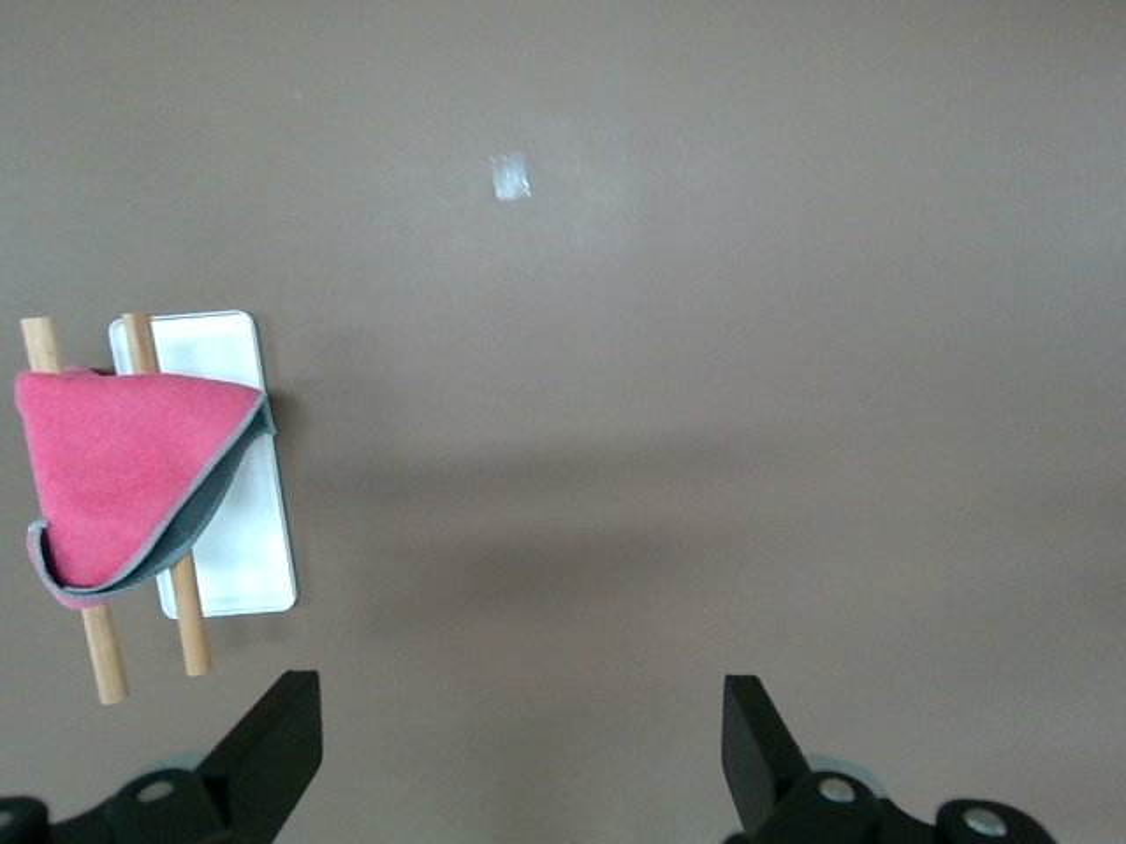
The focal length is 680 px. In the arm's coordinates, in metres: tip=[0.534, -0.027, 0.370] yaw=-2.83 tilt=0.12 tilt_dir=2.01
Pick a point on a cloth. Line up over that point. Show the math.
Cloth: pixel (132, 466)
Going straight down, the gripper lands at: (548, 410)
Gap right in the picture ≈ -0.250 m
Gap up in the picture ≈ -0.008 m
Picture right, in the arm's axes = (cos(yaw), sin(yaw)) = (cos(-2.83), sin(-2.83)) = (-0.952, -0.307)
Picture up, in the arm's axes = (-sin(yaw), cos(yaw)) = (0.307, -0.952)
Move = gap right · picture right + gap up · picture up = -0.250 · (-0.952, -0.307) + (-0.008) · (0.307, -0.952) = (0.236, 0.084) m
Goal = tip + move = (0.534, -0.027) + (0.236, 0.084) = (0.770, 0.057) m
Length of the move = √(0.236² + 0.084²) = 0.251 m
Lined up before the move (within 0.02 m)? 0.251 ≥ 0.02, so no
